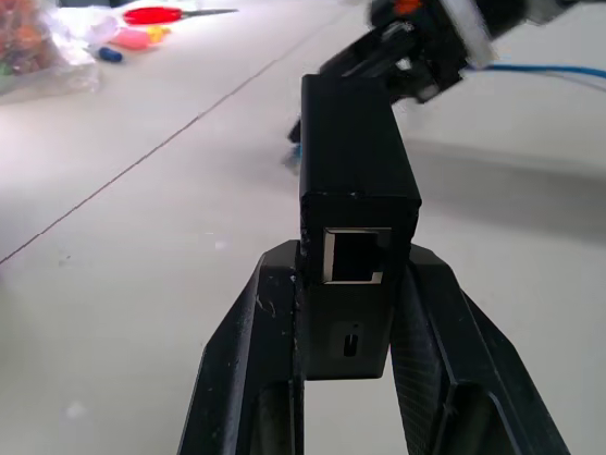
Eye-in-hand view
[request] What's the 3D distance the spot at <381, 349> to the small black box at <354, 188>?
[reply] The real-world distance between the spot at <381, 349> and the small black box at <354, 188> is approximately 40 millimeters.
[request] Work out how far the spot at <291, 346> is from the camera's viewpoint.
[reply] Seen from the camera, the spot at <291, 346> lies at a depth of 63 millimeters.
